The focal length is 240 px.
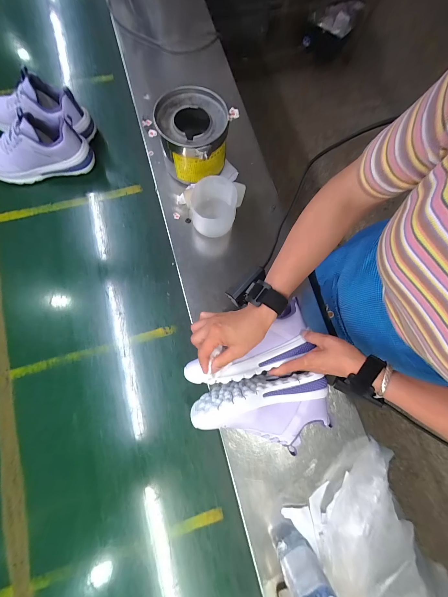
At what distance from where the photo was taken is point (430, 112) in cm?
20.0

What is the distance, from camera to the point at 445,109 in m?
0.185

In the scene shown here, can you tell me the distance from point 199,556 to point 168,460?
167 millimetres

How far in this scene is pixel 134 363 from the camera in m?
0.484

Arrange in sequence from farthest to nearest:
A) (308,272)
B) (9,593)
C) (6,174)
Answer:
(6,174), (9,593), (308,272)

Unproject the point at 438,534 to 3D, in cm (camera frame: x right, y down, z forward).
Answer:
(92.5, 101.8, 102.9)

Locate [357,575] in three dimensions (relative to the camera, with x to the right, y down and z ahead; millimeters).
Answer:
(206, 426, 368)

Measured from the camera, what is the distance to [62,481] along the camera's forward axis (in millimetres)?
434

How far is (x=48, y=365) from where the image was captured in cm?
47.1

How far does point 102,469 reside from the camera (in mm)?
445

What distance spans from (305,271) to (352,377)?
0.552 feet

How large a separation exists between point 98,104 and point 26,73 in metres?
0.185

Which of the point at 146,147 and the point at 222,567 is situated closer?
the point at 222,567

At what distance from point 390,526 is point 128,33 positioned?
4.091ft

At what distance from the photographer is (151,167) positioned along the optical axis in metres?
0.551

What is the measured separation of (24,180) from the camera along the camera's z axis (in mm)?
544

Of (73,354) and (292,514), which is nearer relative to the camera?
(292,514)

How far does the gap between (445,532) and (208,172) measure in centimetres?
170.7

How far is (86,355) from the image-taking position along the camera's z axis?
0.481 meters

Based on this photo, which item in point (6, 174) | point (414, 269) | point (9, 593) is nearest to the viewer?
point (414, 269)

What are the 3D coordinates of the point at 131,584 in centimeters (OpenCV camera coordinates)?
(-15.9, 49.2, 41.1)

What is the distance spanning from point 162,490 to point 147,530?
8.5 cm
